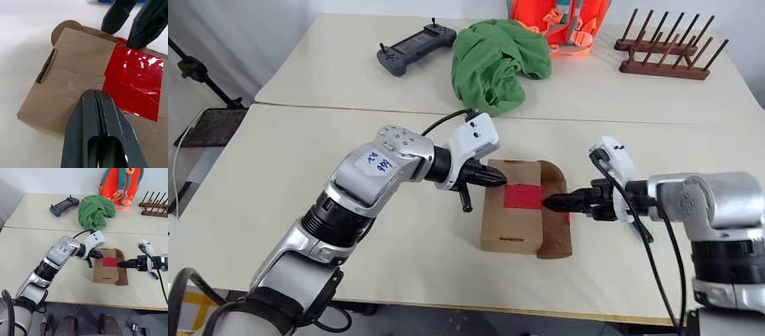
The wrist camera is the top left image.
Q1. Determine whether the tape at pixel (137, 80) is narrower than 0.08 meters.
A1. Yep.

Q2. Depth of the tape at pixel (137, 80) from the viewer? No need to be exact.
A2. Seen from the camera, the tape at pixel (137, 80) lies at a depth of 0.11 meters.

